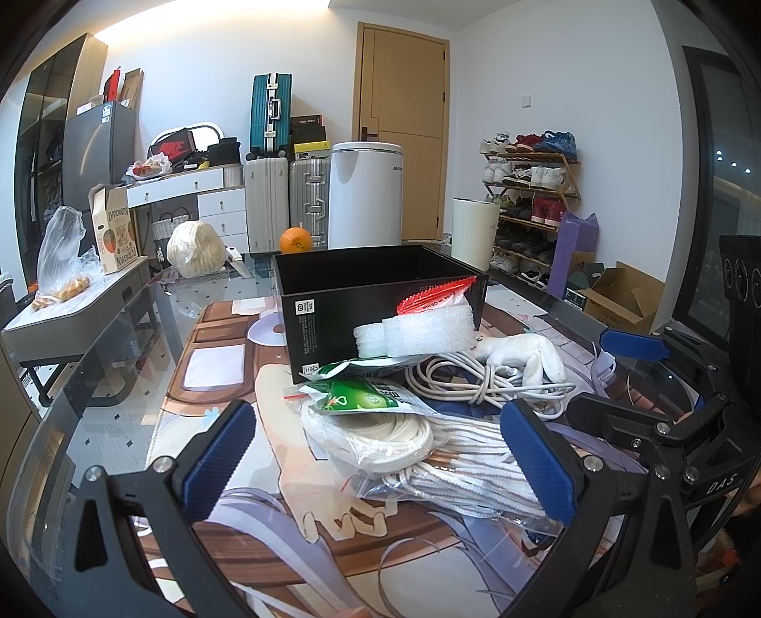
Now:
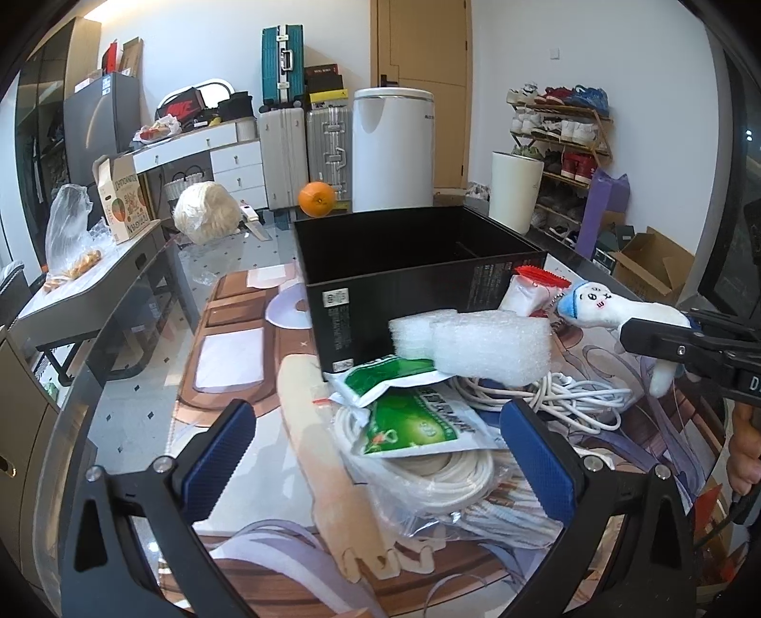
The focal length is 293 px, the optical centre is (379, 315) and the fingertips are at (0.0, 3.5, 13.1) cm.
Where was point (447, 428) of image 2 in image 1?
[390, 399]
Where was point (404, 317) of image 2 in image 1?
[366, 324]
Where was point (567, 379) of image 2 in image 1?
[510, 370]
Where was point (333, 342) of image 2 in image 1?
[302, 347]
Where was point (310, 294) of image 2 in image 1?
[285, 307]
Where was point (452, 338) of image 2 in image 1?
[397, 326]
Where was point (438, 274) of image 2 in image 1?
[393, 291]
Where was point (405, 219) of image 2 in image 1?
[369, 253]
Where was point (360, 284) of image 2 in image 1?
[326, 298]
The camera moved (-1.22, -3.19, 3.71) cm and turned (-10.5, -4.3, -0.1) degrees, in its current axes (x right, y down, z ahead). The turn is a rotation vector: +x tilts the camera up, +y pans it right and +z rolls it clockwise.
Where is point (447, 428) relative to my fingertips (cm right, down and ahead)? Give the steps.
In image 1: (390, 399)
Lens distortion: small
Corrected for the turn = (390, 399) rotated by (10.5, 4.3, 0.1) degrees = (411, 344)
Disparity in y = 344 - 428 = -84 px
Pixels from centre = 344 - 315 = 29 px
Depth = (focal length × move down - pixels from centre × move ahead) / disparity = (293 × (-3.19) - 29 × 3.71) / (-84) = (-934.67 - 107.59) / (-84) = -1042.26 / (-84) = 12.4 cm
Right of the camera ≈ 3.1 cm
Down from the camera ≈ 5.1 cm
Offset = (right, down, depth) - fingertips = (3.1, 5.1, 12.4) - (0.0, 3.5, 13.1) = (3.1, 1.6, -0.7) cm
If I closed now, would that point be between the fingertips? maybe
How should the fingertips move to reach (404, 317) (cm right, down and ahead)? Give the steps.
In image 1: (366, 324)
Lens distortion: small
Corrected for the turn = (366, 324) rotated by (10.5, 4.3, 0.1) degrees = (388, 270)
Disparity in y = 270 - 317 = -47 px
Pixels from centre = 270 - 315 = -45 px
Depth = (focal length × move down - pixels from centre × move ahead) / disparity = (293 × (-3.19) - (-45) × 3.71) / (-47) = (-934.67 - (-166.95)) / (-47) = -767.72 / (-47) = 16.3 cm
Right of the camera = (x - centre x) × depth / focal length = (404 - 379) × 16.3 / 293 = 1.4 cm
Down from the camera = (y - centre y) × depth / focal length = (317 - 315) × 16.3 / 293 = 0.1 cm
Offset = (right, down, depth) - fingertips = (1.4, 0.1, 16.3) - (0.0, 3.5, 13.1) = (1.4, -3.4, 3.2) cm
If I closed now, would that point be between the fingertips? no
